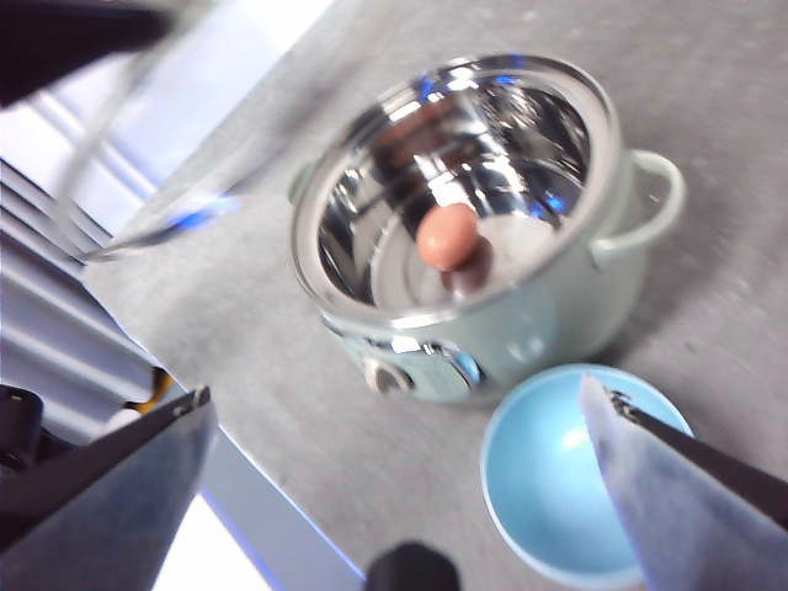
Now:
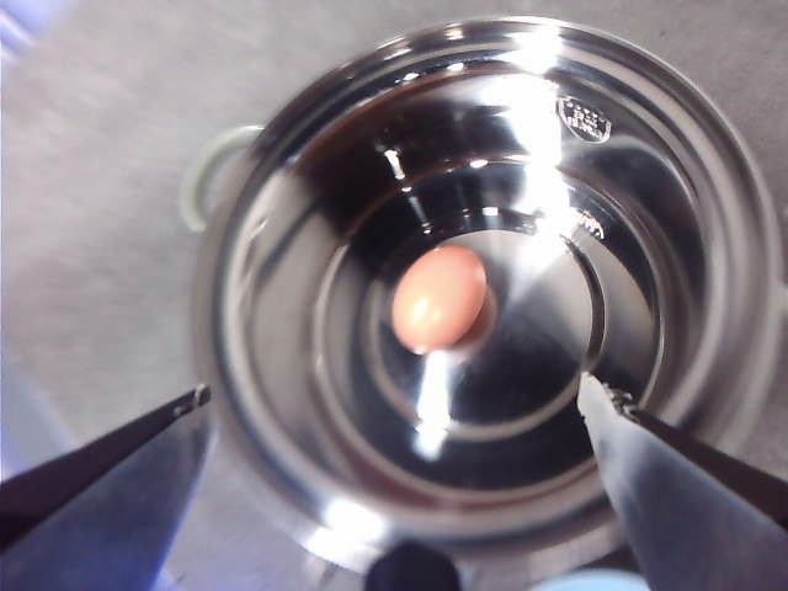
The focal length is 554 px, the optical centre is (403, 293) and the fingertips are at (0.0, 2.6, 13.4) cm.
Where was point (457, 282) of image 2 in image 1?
[453, 223]
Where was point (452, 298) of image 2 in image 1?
[451, 232]
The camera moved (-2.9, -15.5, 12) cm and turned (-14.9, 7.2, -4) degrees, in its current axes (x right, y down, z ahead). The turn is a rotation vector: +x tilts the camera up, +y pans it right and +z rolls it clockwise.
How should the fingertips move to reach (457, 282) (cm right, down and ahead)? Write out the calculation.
In image 1: (453, 223)
Lens distortion: small
With the camera's turn undone = (453, 223) rotated by (14.9, -7.2, 4) degrees = (394, 70)
Disparity in y = 70 - 282 = -212 px
Pixels from centre = 70 - 293 = -223 px
Depth = (focal length · move down - pixels from centre · move ahead) / disparity = (554 · (-15.5) - (-223) · 12) / (-212) = (-8587 - (-2676)) / (-212) = -5911 / (-212) = 27.9 cm
Right of the camera = (x - centre x) · depth / focal length = (457 - 403) · 27.9 / 554 = 2.7 cm
Down from the camera = (y - centre y) · depth / focal length = (282 - 293) · 27.9 / 554 = -0.6 cm
From the fingertips = (right, down, depth) - fingertips = (2.7, -0.6, 27.9) - (0.0, 2.6, 13.4) = (2.7, -3.2, 14.5) cm
Would the fingertips close on that exact spot? no
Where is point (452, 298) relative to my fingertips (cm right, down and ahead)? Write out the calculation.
In image 1: (451, 232)
Lens distortion: small
With the camera's turn undone = (451, 232) rotated by (14.9, -7.2, 4) degrees = (391, 80)
Disparity in y = 80 - 298 = -218 px
Pixels from centre = 80 - 293 = -213 px
Depth = (focal length · move down - pixels from centre · move ahead) / disparity = (554 · (-15.5) - (-213) · 12) / (-218) = (-8587 - (-2556)) / (-218) = -6031 / (-218) = 27.7 cm
Right of the camera = (x - centre x) · depth / focal length = (452 - 403) · 27.7 / 554 = 2.4 cm
Down from the camera = (y - centre y) · depth / focal length = (298 - 293) · 27.7 / 554 = 0.2 cm
From the fingertips = (right, down, depth) - fingertips = (2.4, 0.2, 27.7) - (0.0, 2.6, 13.4) = (2.4, -2.4, 14.3) cm
Would the fingertips close on that exact spot? no
